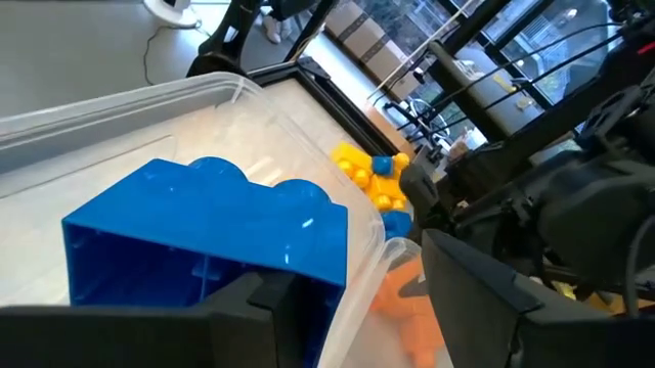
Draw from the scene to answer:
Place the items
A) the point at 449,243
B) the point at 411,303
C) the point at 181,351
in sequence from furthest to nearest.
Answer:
the point at 411,303 > the point at 449,243 > the point at 181,351

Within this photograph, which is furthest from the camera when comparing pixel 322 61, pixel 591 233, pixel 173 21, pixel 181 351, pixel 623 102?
pixel 322 61

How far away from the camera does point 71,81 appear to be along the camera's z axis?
1.314 meters

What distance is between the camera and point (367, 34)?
3158mm

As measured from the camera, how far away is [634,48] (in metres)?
0.412

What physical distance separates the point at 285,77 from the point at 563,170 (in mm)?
476

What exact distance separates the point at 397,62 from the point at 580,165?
3.208 m

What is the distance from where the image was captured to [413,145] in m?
0.785

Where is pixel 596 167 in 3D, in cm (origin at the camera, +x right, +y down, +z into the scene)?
(17.7, -1.4, 21.9)

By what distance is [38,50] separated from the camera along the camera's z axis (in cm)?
130.7

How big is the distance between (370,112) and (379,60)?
2745mm

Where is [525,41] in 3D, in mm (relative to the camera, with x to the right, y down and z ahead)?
(1705, -1279, 2866)

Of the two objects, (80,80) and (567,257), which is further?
(80,80)

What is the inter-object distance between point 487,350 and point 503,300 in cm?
1.3

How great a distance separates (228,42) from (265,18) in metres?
0.898

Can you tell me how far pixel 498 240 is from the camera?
27.7 cm

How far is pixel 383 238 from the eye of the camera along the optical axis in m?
0.269

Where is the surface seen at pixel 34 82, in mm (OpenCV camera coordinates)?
(-1103, -393, 1222)

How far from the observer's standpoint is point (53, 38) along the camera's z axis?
1.380 m

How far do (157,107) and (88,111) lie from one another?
43mm

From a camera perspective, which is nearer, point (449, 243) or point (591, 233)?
point (449, 243)

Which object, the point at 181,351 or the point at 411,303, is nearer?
the point at 181,351

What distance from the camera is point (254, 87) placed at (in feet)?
0.926
